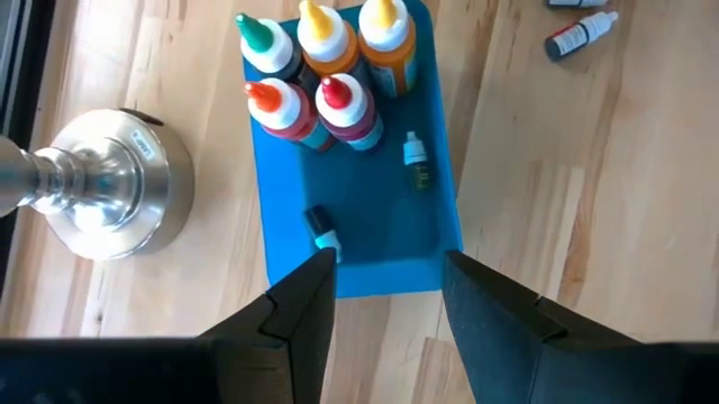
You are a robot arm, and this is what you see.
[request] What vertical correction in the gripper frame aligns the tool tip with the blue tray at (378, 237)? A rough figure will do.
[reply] Down 6 cm.
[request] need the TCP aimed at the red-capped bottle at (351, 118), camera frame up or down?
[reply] Up.
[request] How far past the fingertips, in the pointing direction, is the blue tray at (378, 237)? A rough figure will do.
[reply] 16 cm.
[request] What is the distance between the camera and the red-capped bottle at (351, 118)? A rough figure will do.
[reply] 21 cm.
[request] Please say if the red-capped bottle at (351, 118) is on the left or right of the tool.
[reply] Left.
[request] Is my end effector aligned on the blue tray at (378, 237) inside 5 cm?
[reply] No.
